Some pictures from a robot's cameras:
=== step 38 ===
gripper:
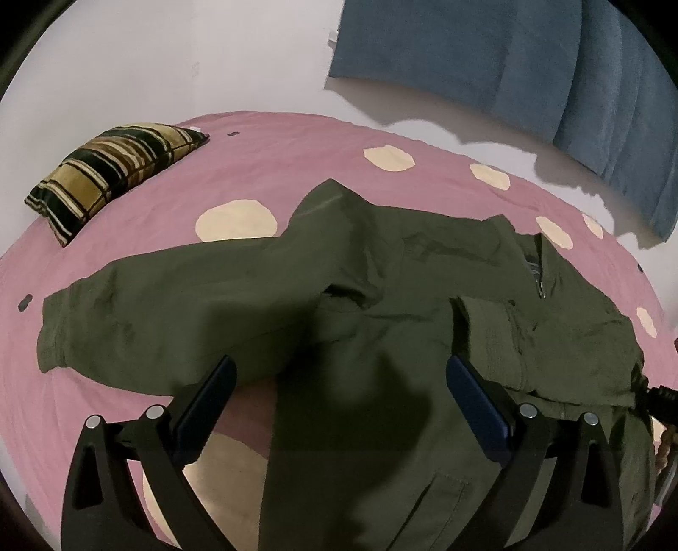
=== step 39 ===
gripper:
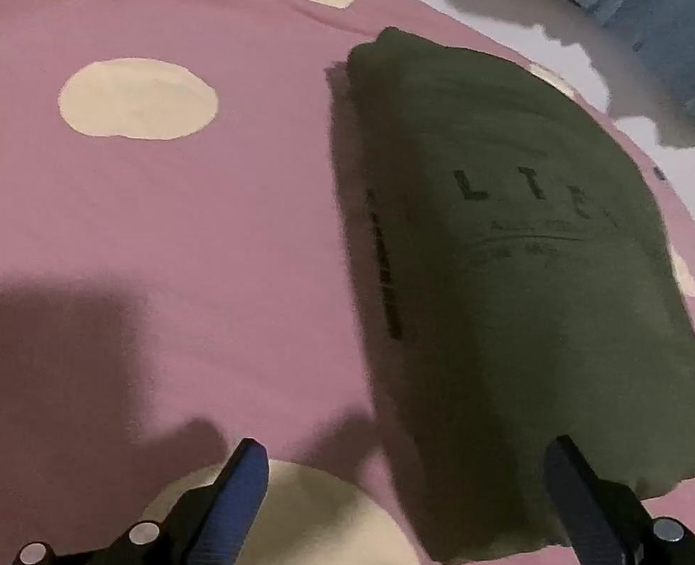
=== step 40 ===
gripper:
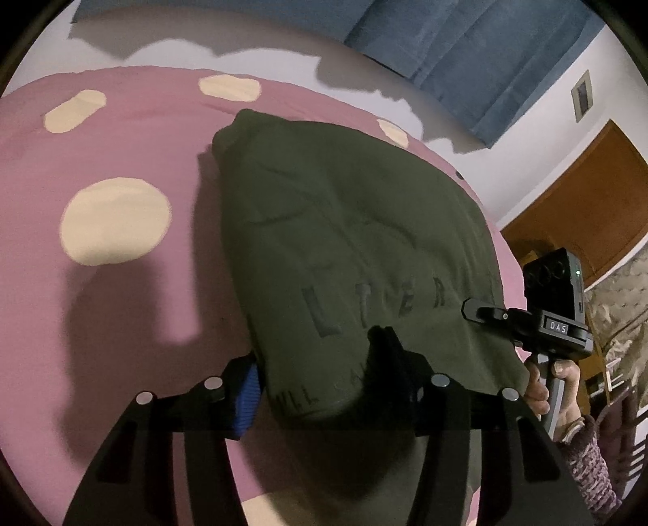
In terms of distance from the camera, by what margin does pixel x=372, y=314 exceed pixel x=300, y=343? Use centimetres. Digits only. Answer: 2.3
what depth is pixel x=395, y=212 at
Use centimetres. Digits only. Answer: 15.8
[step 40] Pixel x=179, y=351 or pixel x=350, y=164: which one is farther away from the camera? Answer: pixel x=350, y=164
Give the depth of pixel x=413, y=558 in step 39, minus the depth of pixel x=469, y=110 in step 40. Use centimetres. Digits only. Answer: -46.8
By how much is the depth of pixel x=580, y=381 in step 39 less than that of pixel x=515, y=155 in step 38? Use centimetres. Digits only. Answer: 48.4
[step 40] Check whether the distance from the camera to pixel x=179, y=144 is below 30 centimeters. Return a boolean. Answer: True
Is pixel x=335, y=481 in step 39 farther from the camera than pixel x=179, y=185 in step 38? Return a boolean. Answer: False
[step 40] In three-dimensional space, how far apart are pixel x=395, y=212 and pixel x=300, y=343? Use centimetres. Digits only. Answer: 10.8
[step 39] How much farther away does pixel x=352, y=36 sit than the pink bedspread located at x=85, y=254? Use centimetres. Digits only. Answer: 22.1
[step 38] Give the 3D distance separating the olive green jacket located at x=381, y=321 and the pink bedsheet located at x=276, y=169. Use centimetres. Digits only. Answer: 31.3
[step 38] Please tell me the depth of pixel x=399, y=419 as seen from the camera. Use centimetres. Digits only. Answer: 15.8
